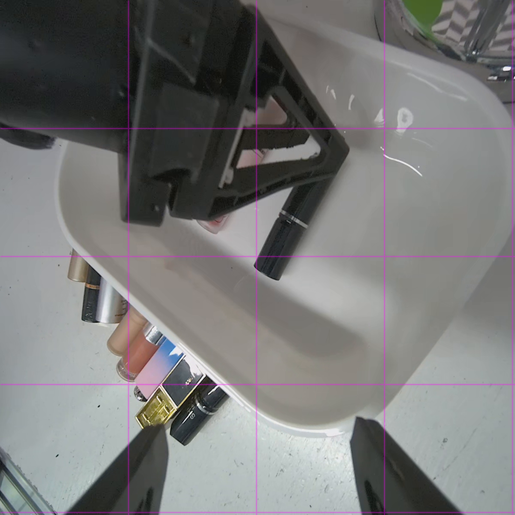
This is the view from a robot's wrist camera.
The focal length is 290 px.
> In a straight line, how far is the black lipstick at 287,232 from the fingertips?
0.12 m
